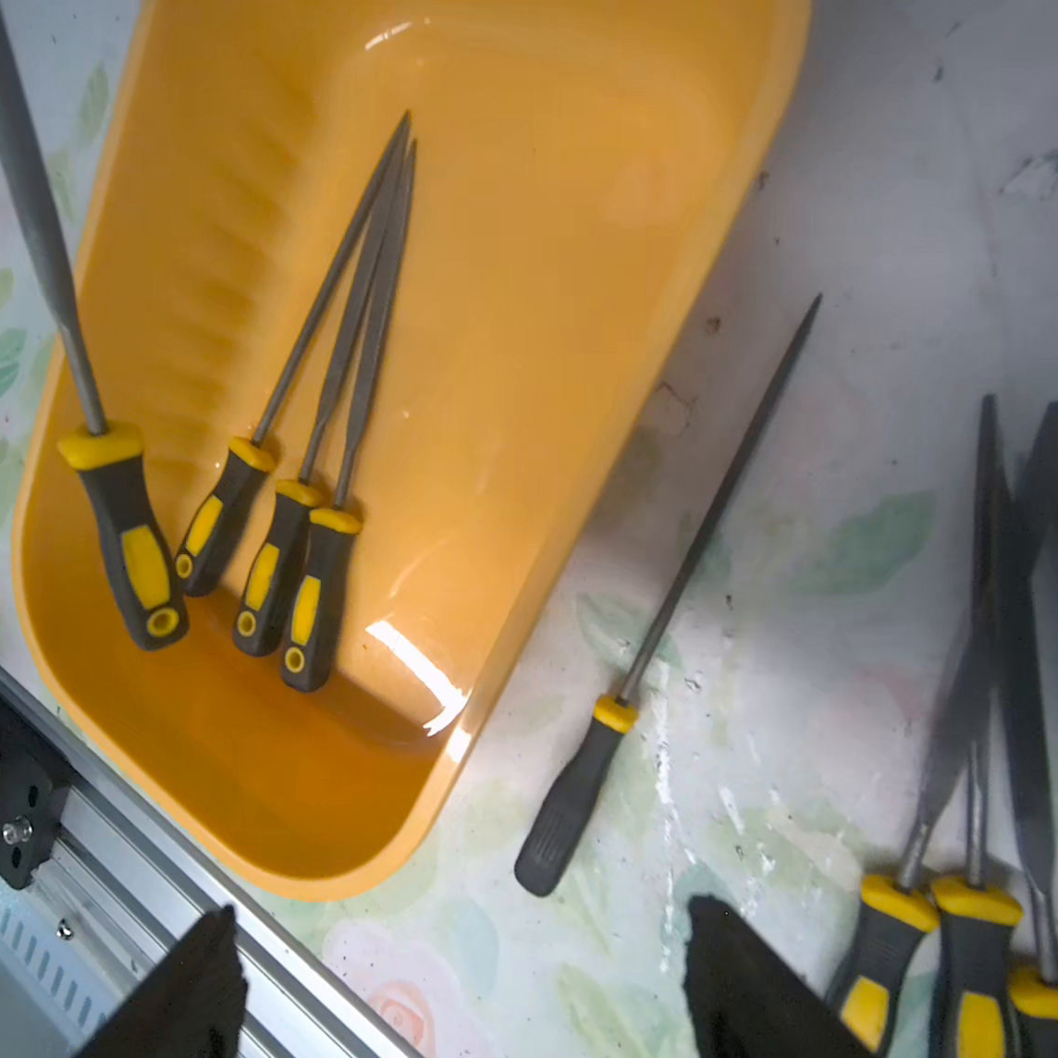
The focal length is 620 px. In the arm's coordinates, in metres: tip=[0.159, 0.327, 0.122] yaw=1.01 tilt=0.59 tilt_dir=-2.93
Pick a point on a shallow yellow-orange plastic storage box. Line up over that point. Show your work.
Shallow yellow-orange plastic storage box: pixel (596, 113)
Where the gripper would land: (583, 739)
Gap right in the picture ~ -0.002 m
Gap up in the picture ~ 0.170 m
Picture right, in the arm's axes = (cos(yaw), sin(yaw)) = (cos(1.01), sin(1.01)) = (0.532, 0.847)
Picture up, in the arm's axes = (-sin(yaw), cos(yaw)) = (-0.847, 0.532)
Move = gap right * picture right + gap up * picture up = -0.002 * (0.532, 0.847) + 0.170 * (-0.847, 0.532) = (-0.145, 0.089) m
Goal = tip + move = (0.159, 0.327) + (-0.145, 0.089) = (0.014, 0.416) m
Length of the move = sqrt((-0.145)**2 + 0.089**2) = 0.170 m
Lined up before moving (within 0.02 m)? 0.170 >= 0.02, so no
